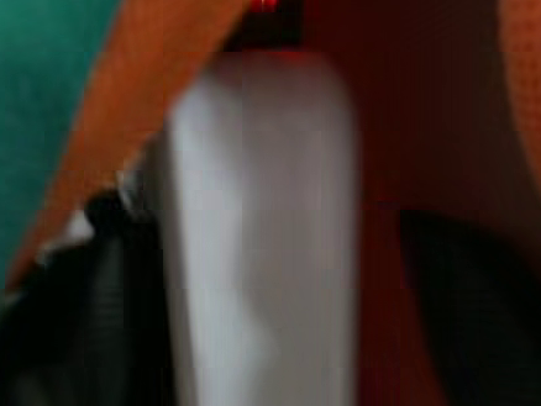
Prompt: Quick sanity check: the point at (x=252, y=138) more than 200 millimeters out from the camera?
A. Yes
B. No
Response: B

Prompt: need distance the point at (x=274, y=56) to the point at (x=239, y=377)
A. 61 millimeters
B. 33 millimeters
Response: A

Prompt: Give me the depth of the point at (x=119, y=238).
A. 38 millimeters
B. 79 millimeters
Response: B

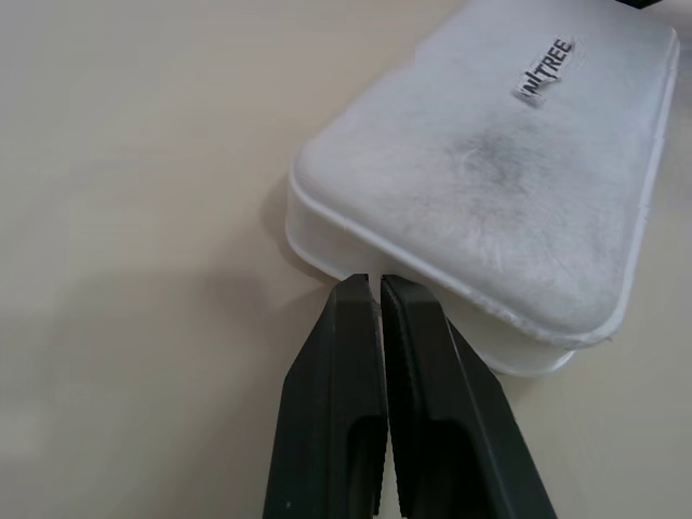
Prompt: Quick sanity check: the point at (x=507, y=140) more than 240 millimeters out from the camera?
A. No
B. Yes
Response: A

Prompt: need distance the point at (x=529, y=276) to the point at (x=417, y=82)
A. 69 millimeters
B. 44 millimeters
Response: A

Prompt: Give me the depth of the point at (x=483, y=63).
A. 551 millimeters
B. 274 millimeters
C. 136 millimeters
Response: C

